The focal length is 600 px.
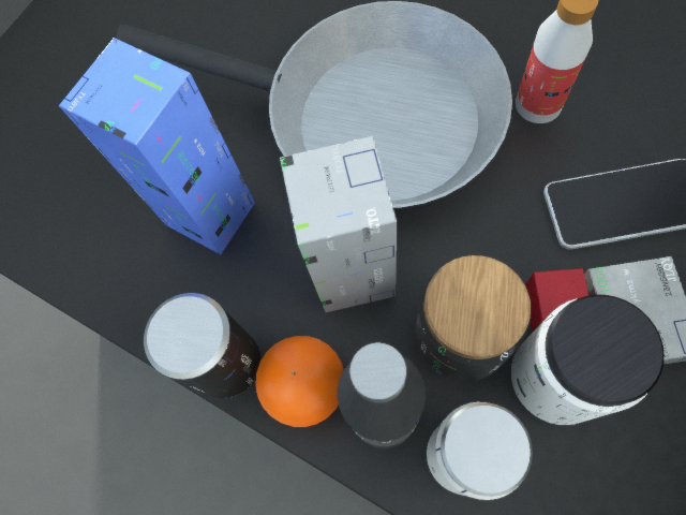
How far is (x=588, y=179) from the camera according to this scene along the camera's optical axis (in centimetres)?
59.1

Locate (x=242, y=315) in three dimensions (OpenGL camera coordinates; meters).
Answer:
(-0.096, -0.056, -0.580)

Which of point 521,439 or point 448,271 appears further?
point 448,271

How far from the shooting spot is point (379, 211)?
16.09 inches

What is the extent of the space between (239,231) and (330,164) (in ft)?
0.70

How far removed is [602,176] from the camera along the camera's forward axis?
0.59 metres

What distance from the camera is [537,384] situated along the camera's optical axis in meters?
0.46

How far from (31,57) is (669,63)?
2.342ft

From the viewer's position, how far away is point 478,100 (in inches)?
24.83

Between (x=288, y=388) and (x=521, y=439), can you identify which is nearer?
(x=521, y=439)

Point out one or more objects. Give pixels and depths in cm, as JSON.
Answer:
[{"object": "jar", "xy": [472, 318], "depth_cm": 45.2}, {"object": "box", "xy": [343, 222], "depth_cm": 40.8}, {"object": "can", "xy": [200, 346], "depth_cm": 44.7}]

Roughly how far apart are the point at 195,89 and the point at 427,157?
10.47 inches

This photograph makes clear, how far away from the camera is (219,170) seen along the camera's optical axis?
52.1 cm

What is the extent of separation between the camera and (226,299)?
587mm

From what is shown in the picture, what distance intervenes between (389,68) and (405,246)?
0.21m

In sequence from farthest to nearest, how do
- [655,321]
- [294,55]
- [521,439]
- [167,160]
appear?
[294,55]
[655,321]
[167,160]
[521,439]

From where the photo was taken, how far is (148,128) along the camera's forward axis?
40.7cm

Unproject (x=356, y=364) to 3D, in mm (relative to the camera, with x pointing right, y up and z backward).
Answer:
(7, -57, -324)
